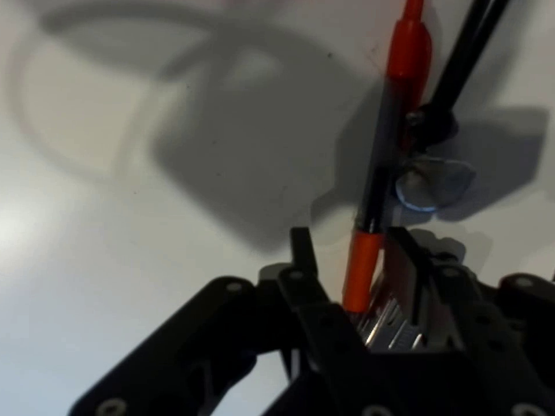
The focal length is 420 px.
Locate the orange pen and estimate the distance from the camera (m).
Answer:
(363, 268), 0.178 m

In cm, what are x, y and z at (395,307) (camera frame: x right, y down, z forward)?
(5.3, 4.5, 19.0)

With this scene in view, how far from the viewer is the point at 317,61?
0.15m

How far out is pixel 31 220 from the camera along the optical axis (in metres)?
0.18

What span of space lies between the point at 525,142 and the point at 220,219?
12.7cm

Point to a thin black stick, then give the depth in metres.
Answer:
(469, 54), 0.151 metres

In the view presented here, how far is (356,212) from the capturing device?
18.0 cm

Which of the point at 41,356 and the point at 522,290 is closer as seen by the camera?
the point at 522,290

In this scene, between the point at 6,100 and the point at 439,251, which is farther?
the point at 439,251

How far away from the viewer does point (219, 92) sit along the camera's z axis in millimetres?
158

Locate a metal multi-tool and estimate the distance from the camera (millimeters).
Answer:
(391, 330), 193 millimeters

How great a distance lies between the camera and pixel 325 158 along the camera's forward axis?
170 millimetres

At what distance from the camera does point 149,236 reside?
7.12 inches

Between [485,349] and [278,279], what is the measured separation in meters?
0.06

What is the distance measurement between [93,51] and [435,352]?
14.6cm

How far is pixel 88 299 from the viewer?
0.630 ft

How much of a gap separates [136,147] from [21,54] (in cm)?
5.0

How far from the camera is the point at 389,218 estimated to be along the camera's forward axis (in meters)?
0.18

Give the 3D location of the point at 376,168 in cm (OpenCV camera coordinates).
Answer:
(3.8, -1.5, 16.6)

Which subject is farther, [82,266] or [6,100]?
[82,266]
